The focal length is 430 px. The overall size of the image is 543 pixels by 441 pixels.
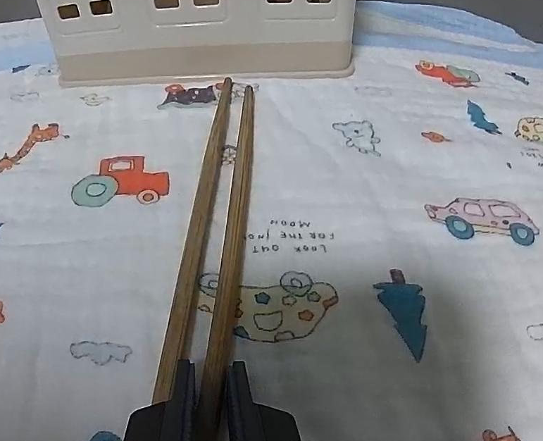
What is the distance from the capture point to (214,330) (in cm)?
13.3

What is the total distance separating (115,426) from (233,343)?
0.04 meters

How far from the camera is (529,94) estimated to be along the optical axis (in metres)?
0.26

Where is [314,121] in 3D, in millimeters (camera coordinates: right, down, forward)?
(23, -51, 219)

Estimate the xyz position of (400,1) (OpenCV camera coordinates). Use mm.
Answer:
(120, -195, 341)

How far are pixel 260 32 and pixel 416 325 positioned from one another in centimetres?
17.9

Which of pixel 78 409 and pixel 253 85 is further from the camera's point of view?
pixel 253 85

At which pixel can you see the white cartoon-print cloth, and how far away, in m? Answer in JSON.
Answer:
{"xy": [452, 153], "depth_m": 0.205}

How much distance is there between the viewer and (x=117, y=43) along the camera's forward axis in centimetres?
23.4

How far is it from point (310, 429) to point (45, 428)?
0.08 m

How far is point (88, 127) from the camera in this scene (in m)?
0.22

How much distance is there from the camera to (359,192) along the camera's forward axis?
182 mm

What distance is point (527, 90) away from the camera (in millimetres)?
267

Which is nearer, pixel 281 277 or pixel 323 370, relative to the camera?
pixel 323 370

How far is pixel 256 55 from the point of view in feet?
0.80

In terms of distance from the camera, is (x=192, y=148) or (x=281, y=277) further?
(x=192, y=148)

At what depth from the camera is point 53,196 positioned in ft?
0.59

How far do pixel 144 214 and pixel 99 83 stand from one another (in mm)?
129
